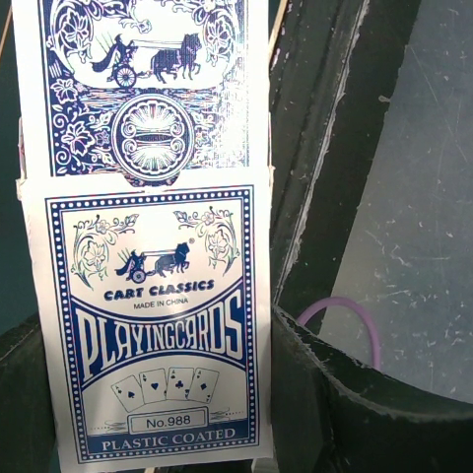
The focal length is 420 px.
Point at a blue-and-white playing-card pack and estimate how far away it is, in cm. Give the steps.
Pixel: (143, 189)
Opposite edges: (28, 236), (268, 232)
Size in pixels = sqrt((268 - 28)^2 + (236 - 232)^2) = 240 px
True size: about 6.2 cm
Distance = focal length * true size / size in pixels = 420 * 6.2 / 240 = 10.8 cm
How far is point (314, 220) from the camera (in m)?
0.362
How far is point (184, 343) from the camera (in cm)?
11.5
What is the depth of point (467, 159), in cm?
38.8
